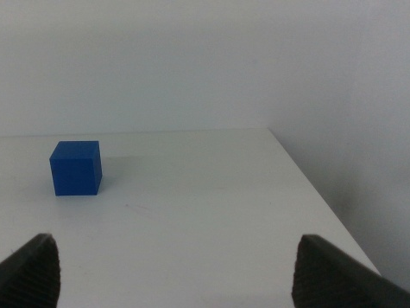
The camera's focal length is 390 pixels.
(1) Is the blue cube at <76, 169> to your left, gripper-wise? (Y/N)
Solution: Y
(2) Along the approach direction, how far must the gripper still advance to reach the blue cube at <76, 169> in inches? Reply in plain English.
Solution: Approximately 12.7 inches.
